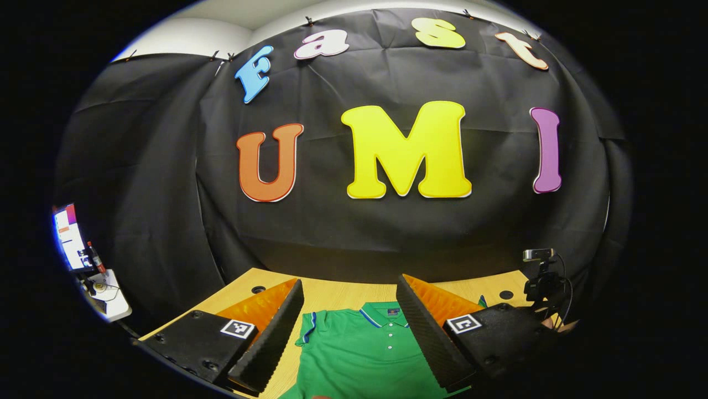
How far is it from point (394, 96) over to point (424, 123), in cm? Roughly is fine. 11 centimetres.
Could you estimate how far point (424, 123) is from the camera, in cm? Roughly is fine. 36 centimetres.
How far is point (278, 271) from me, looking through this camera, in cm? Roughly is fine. 59 centimetres.
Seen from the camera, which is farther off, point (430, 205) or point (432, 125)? Point (430, 205).
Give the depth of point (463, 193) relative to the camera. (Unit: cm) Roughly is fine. 39 centimetres.
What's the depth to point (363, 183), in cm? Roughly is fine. 43 centimetres.
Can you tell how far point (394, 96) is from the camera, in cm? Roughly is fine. 36 centimetres.
